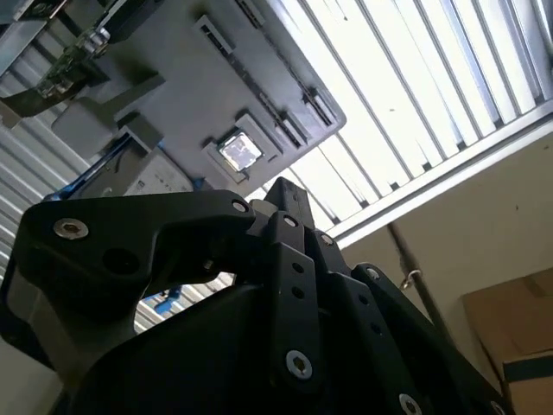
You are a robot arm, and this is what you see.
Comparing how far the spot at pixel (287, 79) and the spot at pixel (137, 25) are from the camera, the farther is the spot at pixel (287, 79).
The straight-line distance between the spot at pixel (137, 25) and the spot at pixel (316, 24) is 152mm.
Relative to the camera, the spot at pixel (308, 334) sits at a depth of 71mm.
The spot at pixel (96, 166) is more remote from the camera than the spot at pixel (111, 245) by 200mm.
